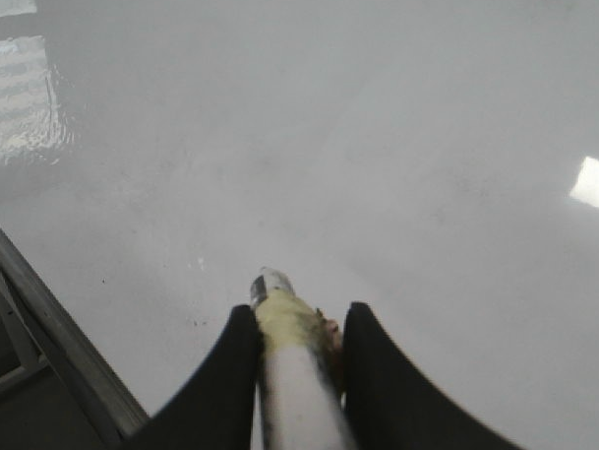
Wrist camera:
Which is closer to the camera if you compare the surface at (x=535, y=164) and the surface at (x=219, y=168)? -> the surface at (x=535, y=164)
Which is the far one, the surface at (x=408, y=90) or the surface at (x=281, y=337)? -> the surface at (x=408, y=90)
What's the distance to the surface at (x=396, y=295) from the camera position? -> 27.8 centimeters
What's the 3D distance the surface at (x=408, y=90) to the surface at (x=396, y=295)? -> 13.7 centimeters
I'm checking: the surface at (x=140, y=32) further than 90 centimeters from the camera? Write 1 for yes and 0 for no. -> 0
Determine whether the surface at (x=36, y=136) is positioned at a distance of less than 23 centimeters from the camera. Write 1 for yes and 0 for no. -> 0
